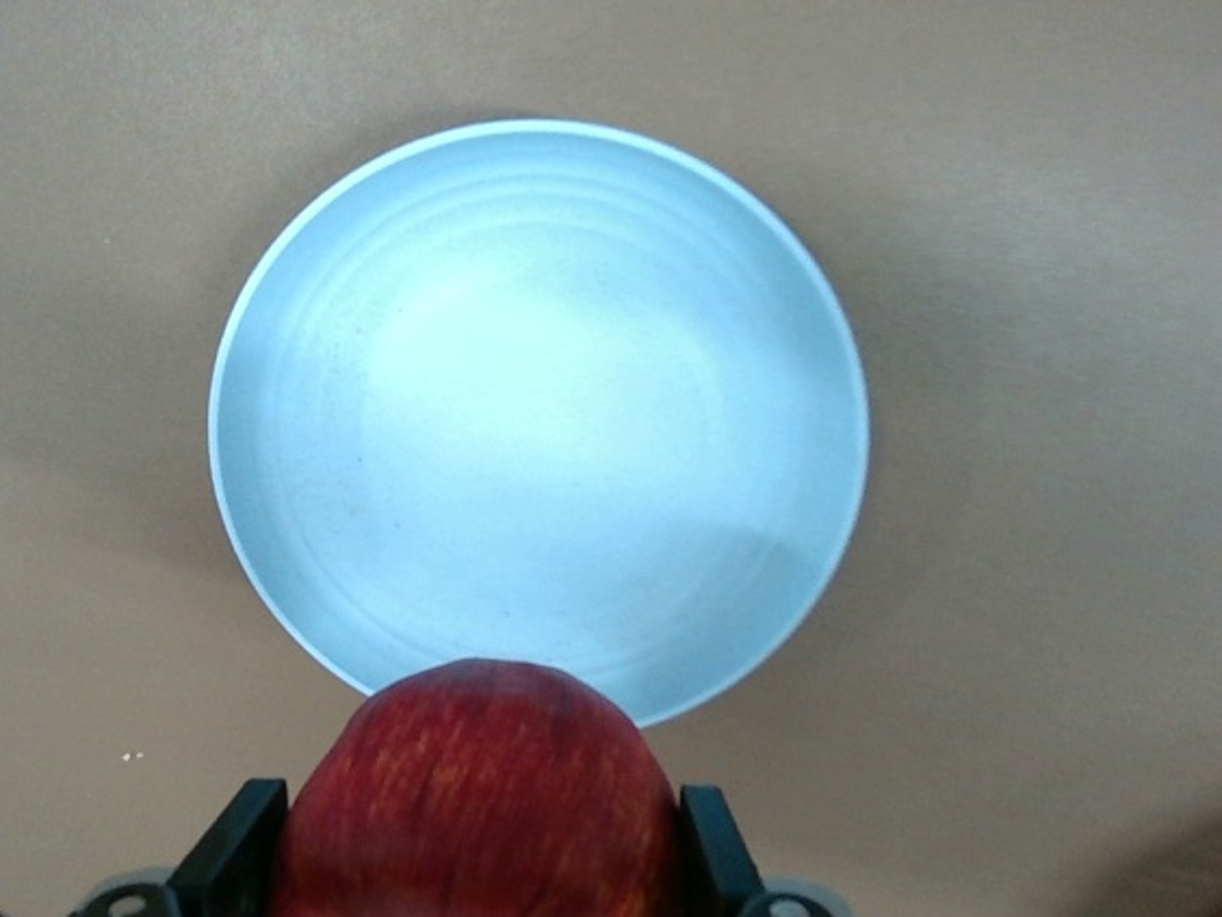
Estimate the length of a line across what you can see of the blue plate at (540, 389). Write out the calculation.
Physical size ~ 19.4 cm
Opposite edges: (216, 376), (866, 453)
Apparent size = sqrt((866 - 216)**2 + (453 - 376)**2) = 655 px
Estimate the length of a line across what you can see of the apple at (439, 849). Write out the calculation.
Physical size ~ 6.5 cm
Opposite edges: (278, 849), (679, 849)
Apparent size = 679 - 278 = 401 px
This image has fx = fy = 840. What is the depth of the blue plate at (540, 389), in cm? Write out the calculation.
Depth = focal length * physical size / apparent size = 840 * 19.4 / 655 = 24.9 cm
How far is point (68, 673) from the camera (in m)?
0.323
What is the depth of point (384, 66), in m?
0.232
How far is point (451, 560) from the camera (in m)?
0.290
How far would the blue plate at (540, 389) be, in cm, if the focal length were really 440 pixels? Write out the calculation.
Depth = focal length * physical size / apparent size = 440 * 19.4 / 655 = 13.0 cm
